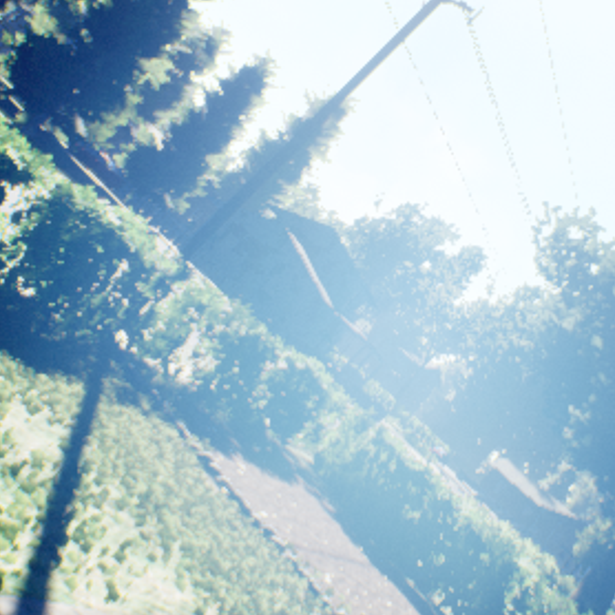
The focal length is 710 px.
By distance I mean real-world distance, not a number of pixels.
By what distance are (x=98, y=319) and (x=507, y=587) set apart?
9287mm

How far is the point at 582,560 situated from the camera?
61231 millimetres

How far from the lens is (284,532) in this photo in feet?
35.9

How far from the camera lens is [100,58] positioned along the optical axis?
37.2 m

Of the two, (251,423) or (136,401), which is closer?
(136,401)

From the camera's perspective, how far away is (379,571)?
1327 centimetres

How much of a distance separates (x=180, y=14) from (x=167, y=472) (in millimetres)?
31601

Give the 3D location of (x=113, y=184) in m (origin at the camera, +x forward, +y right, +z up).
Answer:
(52.93, -13.03, 9.04)

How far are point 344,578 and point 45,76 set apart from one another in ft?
105

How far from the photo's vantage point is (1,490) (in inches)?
242

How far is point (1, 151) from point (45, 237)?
4.77ft

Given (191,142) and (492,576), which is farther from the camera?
(191,142)

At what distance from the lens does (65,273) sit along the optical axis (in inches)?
392

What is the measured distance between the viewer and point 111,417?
9433 millimetres

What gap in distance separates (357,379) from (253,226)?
62.6ft

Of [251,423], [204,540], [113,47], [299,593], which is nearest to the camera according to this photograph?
[204,540]

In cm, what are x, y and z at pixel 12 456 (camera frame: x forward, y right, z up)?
(676, -238, -120)

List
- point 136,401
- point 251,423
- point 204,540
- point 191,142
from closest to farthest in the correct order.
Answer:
1. point 204,540
2. point 136,401
3. point 251,423
4. point 191,142

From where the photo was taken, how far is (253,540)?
926 cm

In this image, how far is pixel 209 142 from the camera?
186 feet

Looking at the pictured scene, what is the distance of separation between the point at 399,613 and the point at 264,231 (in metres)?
46.3

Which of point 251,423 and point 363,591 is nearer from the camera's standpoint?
point 363,591

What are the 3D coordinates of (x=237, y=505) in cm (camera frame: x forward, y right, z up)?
(1018, -80, -257)
